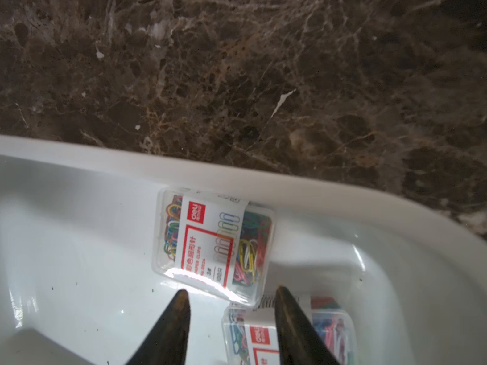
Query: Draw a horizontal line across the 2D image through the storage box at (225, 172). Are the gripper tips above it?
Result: No.
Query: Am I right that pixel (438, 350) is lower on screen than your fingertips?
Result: Yes.
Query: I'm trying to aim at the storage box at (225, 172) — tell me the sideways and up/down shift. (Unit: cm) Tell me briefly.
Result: Shift 0.2 cm to the left and 6.4 cm up.
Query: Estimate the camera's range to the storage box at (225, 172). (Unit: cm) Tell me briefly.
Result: Its depth is about 5.8 cm.
